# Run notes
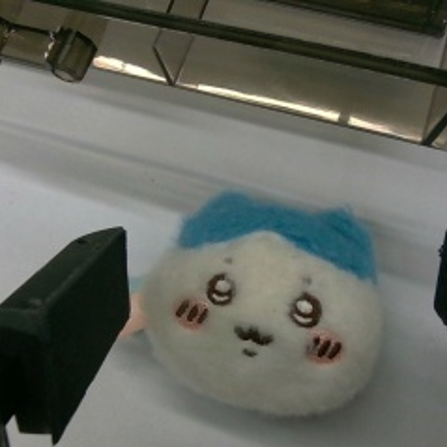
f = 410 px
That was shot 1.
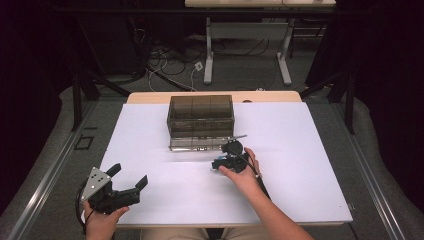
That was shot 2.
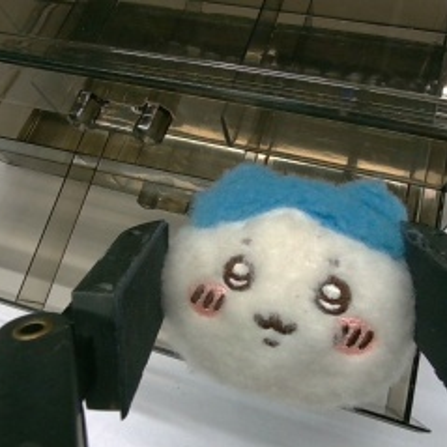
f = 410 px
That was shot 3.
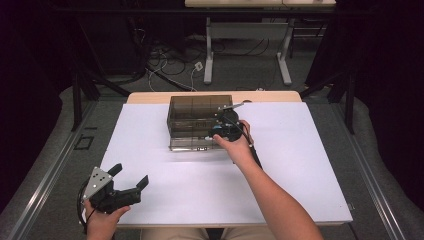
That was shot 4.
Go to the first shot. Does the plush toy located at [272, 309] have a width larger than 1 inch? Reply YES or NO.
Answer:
YES.
